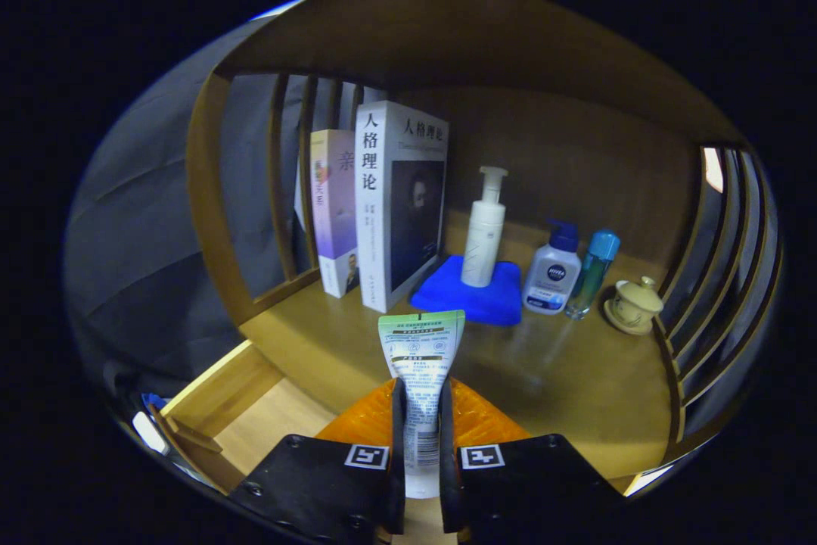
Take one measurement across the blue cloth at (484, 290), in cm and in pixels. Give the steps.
Physical size ≈ 12.6 cm
Endpoints: (423, 283), (519, 295)
Size in pixels = √((519 − 423)² + (295 − 283)²) = 97 px
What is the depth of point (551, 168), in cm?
29.2
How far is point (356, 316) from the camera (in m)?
0.29
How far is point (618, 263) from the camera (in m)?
0.30
